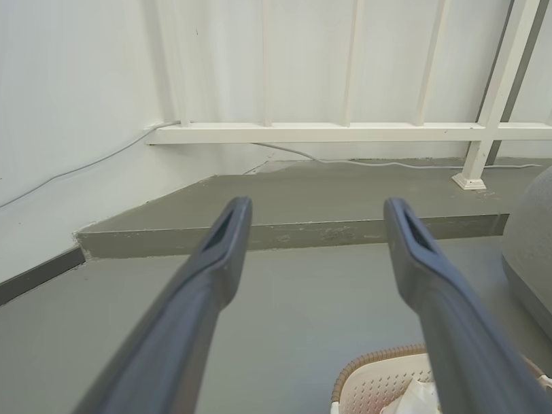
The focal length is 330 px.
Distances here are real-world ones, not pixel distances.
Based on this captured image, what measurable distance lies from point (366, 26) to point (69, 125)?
738 millimetres

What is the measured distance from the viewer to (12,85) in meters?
0.552

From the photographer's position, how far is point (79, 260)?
770 millimetres

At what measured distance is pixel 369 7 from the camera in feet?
2.695

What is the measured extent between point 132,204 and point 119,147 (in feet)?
0.498

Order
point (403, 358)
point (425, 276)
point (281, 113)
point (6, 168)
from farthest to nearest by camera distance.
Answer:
point (281, 113) > point (6, 168) > point (403, 358) > point (425, 276)

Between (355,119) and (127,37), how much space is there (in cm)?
63.9

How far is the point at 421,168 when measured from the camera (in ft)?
3.235

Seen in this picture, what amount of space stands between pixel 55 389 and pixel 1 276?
26.2 cm

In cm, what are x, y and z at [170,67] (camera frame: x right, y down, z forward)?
(-22.4, -29.8, 71.0)

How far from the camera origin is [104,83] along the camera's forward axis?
0.653m

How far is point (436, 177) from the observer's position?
94.6cm

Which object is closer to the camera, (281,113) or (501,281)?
(501,281)

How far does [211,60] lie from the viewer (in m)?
0.809

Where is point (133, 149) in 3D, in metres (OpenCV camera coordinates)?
(-0.315, -0.128, 0.757)

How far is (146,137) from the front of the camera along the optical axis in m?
0.763

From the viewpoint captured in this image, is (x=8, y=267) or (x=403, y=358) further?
(x=8, y=267)

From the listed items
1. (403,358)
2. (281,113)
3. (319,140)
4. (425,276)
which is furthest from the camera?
(281,113)

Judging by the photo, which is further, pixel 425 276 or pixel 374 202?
pixel 374 202

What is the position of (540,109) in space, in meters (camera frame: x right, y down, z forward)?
(0.812, -0.299, 0.926)

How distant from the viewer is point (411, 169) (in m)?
0.982

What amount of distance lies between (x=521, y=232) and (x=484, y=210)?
251 mm

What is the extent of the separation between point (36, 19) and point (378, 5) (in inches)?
29.47
